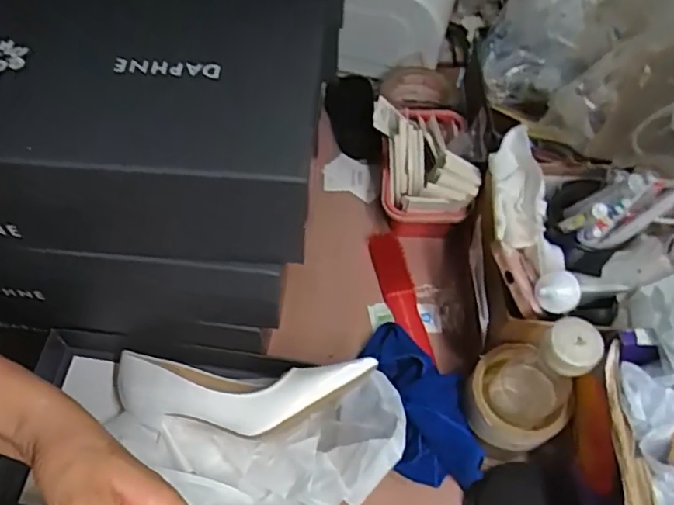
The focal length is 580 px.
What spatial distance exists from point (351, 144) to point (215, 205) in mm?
392

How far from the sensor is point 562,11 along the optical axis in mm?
660

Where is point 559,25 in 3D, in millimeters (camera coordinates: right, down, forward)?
(228, -228, 641)

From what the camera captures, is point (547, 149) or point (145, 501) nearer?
point (145, 501)

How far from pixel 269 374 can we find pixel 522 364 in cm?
24.7

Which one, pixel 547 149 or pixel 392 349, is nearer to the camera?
pixel 392 349

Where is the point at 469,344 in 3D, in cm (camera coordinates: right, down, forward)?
(14.0, 10.1, 60.9)

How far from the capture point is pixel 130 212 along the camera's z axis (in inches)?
15.54

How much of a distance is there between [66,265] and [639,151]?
0.54 metres

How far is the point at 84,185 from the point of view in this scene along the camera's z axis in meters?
0.37

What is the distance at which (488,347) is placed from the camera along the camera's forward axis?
539mm

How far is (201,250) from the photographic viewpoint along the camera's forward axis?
42.6cm

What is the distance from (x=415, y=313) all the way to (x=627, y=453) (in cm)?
27.3

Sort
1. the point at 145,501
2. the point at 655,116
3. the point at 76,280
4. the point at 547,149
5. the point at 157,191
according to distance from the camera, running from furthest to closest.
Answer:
the point at 547,149, the point at 655,116, the point at 76,280, the point at 157,191, the point at 145,501

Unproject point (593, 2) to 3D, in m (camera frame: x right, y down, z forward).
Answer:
(0.265, -0.253, 0.649)

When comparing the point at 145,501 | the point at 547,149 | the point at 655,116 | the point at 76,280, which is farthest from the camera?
the point at 547,149

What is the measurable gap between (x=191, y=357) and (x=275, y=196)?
10.32 inches

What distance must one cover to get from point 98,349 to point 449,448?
36.5 centimetres

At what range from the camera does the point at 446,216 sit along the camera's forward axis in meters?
0.65

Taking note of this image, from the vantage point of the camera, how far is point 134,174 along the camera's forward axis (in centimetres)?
35.7

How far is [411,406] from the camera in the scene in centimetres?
50.9

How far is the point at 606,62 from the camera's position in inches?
24.13

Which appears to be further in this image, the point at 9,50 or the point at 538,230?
the point at 538,230
